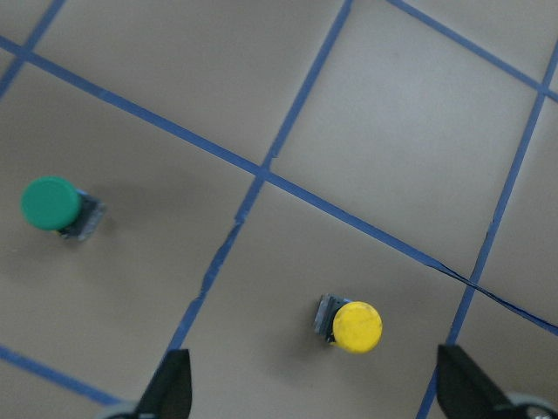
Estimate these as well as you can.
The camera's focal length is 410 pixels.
I need the actual distance from the spot at pixel (38, 393) to the spot at pixel (187, 123), not the on-screen one.
1: 26.1 cm
2: 12.2 cm

1: 26.1 cm

From this vantage point, how far off is the spot at pixel (229, 183)?
1: 20.1 cm
2: 37.8 cm

2: 37.8 cm

Measure the spot at pixel (512, 199) to the spot at pixel (495, 35), straight line.
1: 18.4 cm
2: 9.6 cm

1: 18.4 cm

